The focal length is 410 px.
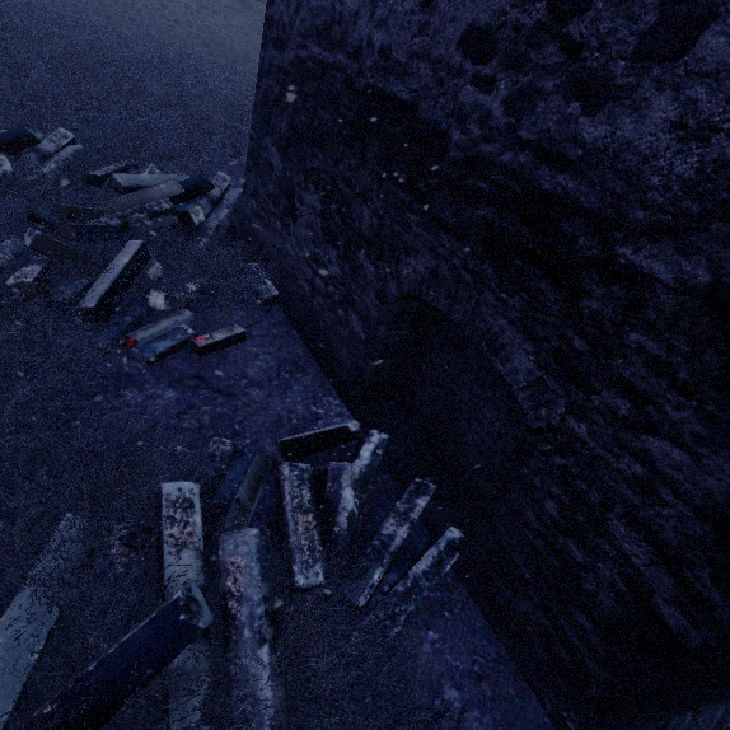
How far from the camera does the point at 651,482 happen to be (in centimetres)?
174

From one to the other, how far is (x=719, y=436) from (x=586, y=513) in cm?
71

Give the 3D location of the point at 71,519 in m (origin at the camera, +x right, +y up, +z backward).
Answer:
(-1.34, -0.71, -1.88)

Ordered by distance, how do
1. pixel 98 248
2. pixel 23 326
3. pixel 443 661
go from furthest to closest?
pixel 98 248 > pixel 23 326 > pixel 443 661

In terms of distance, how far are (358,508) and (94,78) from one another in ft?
33.4

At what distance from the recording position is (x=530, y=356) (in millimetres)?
2158

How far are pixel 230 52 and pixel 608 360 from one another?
80.4ft

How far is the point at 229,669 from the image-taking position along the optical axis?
1793 millimetres

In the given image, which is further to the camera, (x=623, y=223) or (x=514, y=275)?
(x=514, y=275)

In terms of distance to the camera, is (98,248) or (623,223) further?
(98,248)

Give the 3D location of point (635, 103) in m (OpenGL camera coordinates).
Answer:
(1.09, 1.05, -1.63)

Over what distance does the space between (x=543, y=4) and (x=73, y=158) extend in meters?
5.55

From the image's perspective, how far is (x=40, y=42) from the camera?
891 centimetres

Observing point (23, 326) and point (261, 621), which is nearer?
point (261, 621)

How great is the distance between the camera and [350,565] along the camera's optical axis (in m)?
2.66

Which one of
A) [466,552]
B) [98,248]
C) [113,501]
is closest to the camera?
[113,501]

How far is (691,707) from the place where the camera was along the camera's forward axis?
1539mm

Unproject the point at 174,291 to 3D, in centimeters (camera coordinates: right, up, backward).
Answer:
(-189, 73, -411)

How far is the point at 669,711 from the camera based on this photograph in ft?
5.35

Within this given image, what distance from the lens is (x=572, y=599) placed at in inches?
83.8

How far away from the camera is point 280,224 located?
4536 mm

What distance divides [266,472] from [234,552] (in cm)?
79

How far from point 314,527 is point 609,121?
2490 mm
